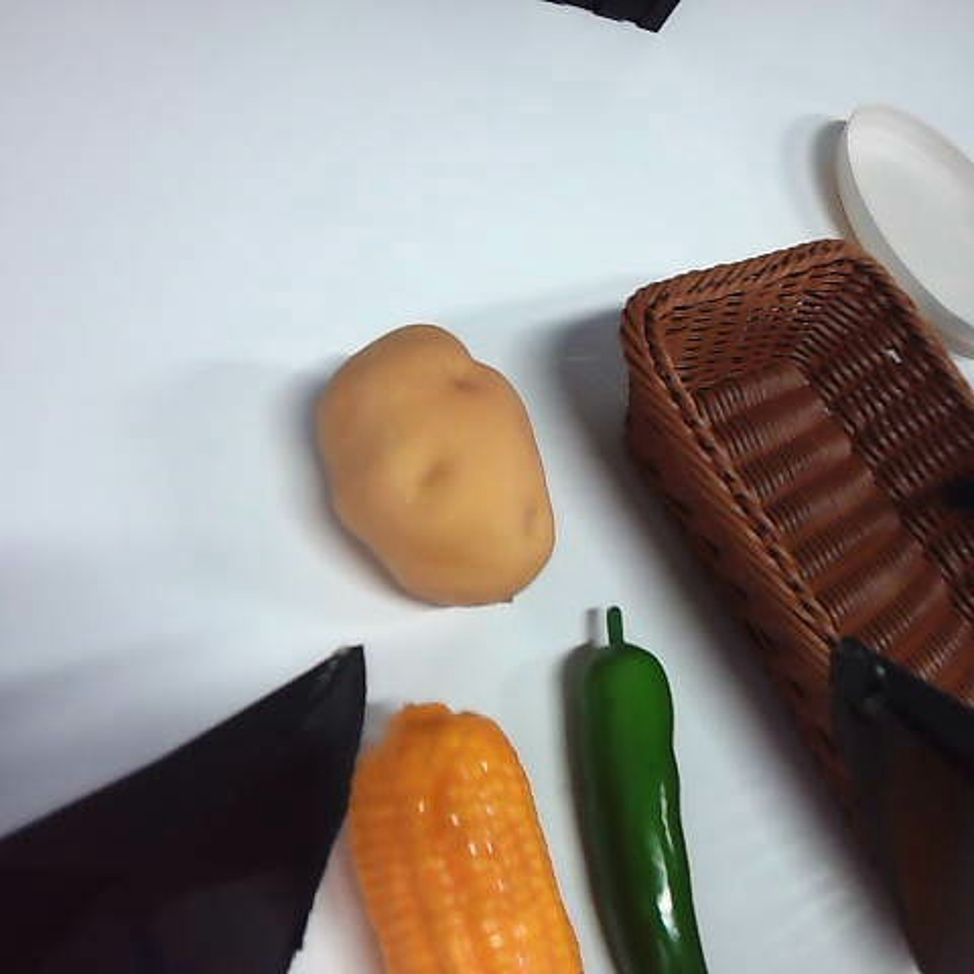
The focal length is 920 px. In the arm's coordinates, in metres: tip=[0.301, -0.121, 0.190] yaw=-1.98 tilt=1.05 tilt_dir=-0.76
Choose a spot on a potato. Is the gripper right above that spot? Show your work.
Potato: at (437, 463)
Going straight down, the gripper lands at: (286, 888)
Gap right in the image ≈ 0.007 m
Gap up in the image ≈ 0.105 m
Image right, in the arm's axes = (cos(yaw), sin(yaw)) = (cos(-1.98), sin(-1.98)) = (-0.398, -0.917)
Image up, in the arm's axes = (-sin(yaw), cos(yaw)) = (0.917, -0.398)
Move = gap right · image right + gap up · image up = 0.007 · (-0.398, -0.917) + 0.105 · (0.917, -0.398) = (0.093, -0.048) m
New position = tip + move = (0.301, -0.121) + (0.093, -0.048) = (0.394, -0.169) m
Distance to move = √(0.093² + (-0.048)²) = 0.105 m
Lined up (within 0.02 m)? 0.105 ≥ 0.02, so no
